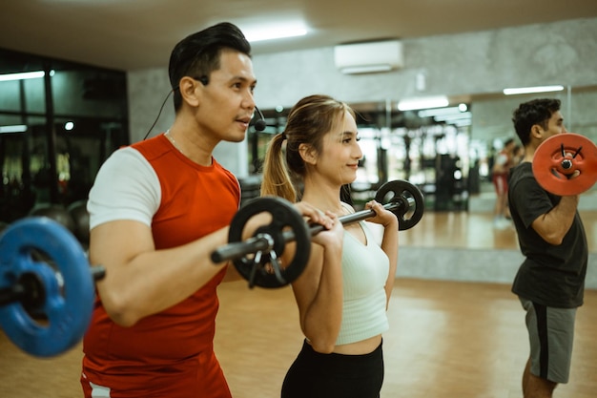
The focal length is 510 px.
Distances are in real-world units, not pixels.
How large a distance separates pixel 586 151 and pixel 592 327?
2.26m

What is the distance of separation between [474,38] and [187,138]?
4564 millimetres

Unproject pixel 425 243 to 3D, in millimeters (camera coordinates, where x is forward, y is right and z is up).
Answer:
(5387, 1350, -475)

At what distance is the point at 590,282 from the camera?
15.1 feet

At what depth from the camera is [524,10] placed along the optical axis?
434cm

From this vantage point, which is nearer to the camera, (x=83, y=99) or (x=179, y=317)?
(x=179, y=317)

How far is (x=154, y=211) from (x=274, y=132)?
5.07 metres

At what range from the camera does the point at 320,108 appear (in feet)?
4.49

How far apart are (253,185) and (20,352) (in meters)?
3.19

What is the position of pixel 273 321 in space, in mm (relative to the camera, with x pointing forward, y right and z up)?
(3959, -197, -951)

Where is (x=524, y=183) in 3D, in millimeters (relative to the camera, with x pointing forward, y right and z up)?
(2100, 932, 63)

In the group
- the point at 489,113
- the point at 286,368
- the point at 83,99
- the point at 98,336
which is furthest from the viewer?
the point at 83,99

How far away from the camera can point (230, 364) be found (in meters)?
3.12

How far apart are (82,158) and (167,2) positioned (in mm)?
3238

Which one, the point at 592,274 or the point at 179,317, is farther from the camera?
the point at 592,274

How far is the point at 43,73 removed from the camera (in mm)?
5938

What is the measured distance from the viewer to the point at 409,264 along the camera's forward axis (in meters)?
5.28

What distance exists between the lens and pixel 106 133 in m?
6.72

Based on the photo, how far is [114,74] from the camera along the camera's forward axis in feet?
22.1

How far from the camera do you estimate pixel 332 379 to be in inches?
49.2

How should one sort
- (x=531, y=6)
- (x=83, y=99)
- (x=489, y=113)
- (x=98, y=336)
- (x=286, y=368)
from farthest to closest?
(x=83, y=99) → (x=489, y=113) → (x=531, y=6) → (x=286, y=368) → (x=98, y=336)

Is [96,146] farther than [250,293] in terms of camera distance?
Yes

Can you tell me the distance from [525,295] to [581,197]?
11.4 feet
